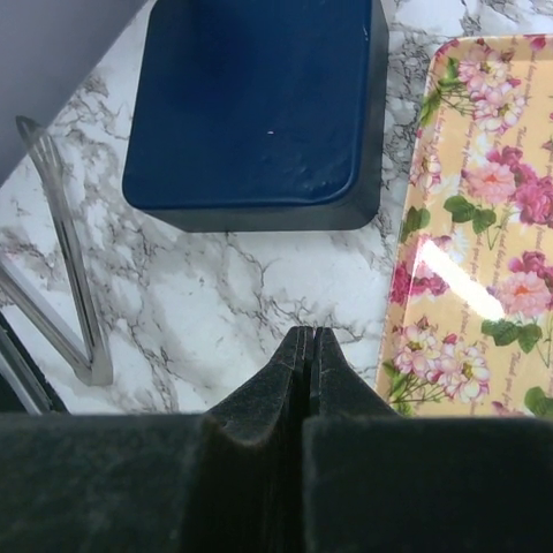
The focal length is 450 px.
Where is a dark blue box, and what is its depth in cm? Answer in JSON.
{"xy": [262, 106], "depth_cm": 31.0}
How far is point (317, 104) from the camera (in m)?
0.297
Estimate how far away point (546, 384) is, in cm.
28.2
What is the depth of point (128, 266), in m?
0.401
